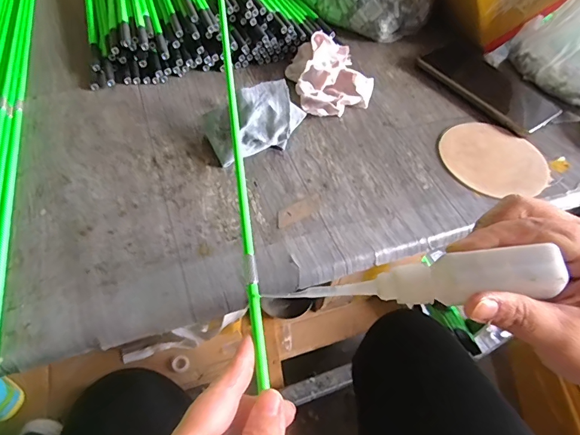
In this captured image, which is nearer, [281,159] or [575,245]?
[575,245]

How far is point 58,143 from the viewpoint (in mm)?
377

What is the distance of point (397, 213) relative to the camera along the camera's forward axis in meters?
0.359

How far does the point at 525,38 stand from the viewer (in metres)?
0.497

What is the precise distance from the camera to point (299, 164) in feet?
1.271

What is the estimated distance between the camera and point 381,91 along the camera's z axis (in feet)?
1.516

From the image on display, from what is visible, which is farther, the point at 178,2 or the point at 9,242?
the point at 178,2

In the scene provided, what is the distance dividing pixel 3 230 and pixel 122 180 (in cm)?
9.6

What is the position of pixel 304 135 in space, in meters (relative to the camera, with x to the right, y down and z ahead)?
(0.014, -0.084, 0.413)

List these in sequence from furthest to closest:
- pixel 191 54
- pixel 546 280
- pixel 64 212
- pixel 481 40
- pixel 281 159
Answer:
1. pixel 481 40
2. pixel 191 54
3. pixel 281 159
4. pixel 64 212
5. pixel 546 280

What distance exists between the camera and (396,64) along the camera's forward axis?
0.502 meters

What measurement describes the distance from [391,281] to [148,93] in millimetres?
345

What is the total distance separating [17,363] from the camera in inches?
10.38

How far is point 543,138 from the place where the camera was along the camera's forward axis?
1.402 feet

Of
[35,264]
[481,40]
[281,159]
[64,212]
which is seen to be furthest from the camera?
[481,40]

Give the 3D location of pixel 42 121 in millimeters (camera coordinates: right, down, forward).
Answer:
(-240, -93, 394)

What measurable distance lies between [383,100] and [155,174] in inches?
10.27

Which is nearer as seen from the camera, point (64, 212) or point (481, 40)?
point (64, 212)

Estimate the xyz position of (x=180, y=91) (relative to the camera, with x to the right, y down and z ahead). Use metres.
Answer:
(-0.119, -0.138, 0.440)

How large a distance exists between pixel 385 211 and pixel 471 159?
0.383 ft

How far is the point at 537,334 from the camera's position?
0.189 metres

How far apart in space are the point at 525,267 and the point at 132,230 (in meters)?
0.275

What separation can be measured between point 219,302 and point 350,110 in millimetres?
258
